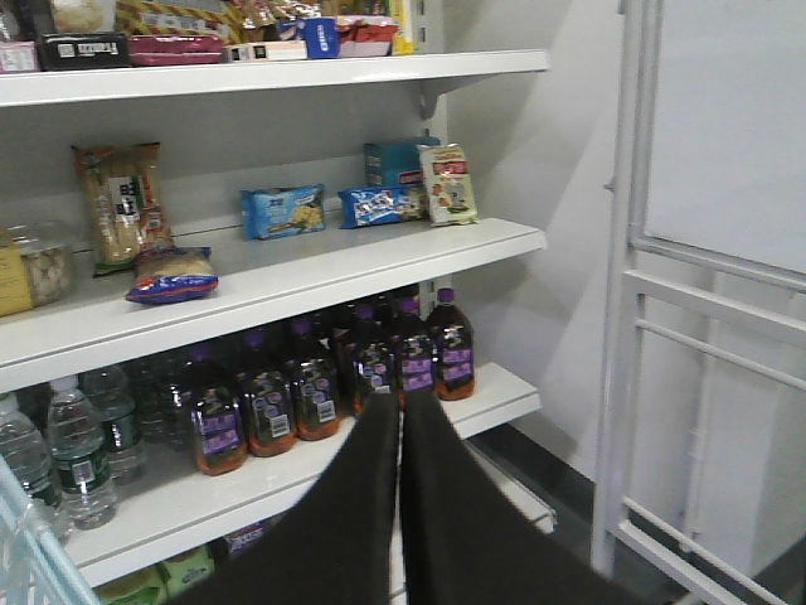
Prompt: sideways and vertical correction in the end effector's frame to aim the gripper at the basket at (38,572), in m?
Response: It's 0.197 metres left and 0.198 metres down.

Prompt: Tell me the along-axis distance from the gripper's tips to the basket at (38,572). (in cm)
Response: Roughly 16.2 centimetres.

